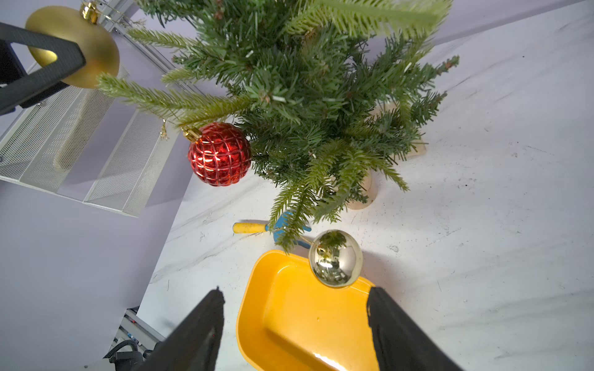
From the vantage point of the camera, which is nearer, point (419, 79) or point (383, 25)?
point (383, 25)

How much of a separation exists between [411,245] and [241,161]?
12.11 inches

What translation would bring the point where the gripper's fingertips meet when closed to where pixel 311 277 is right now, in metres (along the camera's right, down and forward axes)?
(0.034, 0.122, 0.309)

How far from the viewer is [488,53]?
404mm

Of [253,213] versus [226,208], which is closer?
[253,213]

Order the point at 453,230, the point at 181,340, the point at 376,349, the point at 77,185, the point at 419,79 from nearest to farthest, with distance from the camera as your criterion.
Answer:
the point at 181,340 < the point at 376,349 < the point at 419,79 < the point at 453,230 < the point at 77,185

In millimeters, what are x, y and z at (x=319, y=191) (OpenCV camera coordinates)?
(23, 8, 189)

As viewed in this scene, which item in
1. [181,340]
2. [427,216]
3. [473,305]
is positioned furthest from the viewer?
[427,216]

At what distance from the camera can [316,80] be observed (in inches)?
5.77

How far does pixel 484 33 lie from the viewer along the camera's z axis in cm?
42.5

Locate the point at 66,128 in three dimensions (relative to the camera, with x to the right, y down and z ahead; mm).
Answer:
(-470, -102, 430)

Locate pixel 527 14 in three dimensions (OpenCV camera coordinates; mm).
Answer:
(458, -305, 405)

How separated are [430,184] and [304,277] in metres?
0.282

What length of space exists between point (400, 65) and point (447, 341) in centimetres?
32.9

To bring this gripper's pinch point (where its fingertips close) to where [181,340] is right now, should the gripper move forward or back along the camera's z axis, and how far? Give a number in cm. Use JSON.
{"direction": "back", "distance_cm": 2.9}

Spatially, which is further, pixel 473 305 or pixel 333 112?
pixel 473 305

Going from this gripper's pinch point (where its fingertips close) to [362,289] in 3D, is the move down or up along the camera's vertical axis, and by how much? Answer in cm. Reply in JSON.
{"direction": "down", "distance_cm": 11.7}

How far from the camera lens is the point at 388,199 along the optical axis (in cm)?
39.2

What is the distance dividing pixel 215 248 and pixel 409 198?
0.485 meters

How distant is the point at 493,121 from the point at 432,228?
0.668 feet

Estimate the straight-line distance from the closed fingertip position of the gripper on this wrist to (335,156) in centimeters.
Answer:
13.0

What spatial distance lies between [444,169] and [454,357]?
25.6 cm

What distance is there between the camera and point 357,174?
183 millimetres

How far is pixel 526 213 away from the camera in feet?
0.947

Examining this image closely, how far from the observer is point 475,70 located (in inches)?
15.95

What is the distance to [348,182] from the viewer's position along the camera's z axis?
176 mm

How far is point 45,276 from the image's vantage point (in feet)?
1.683
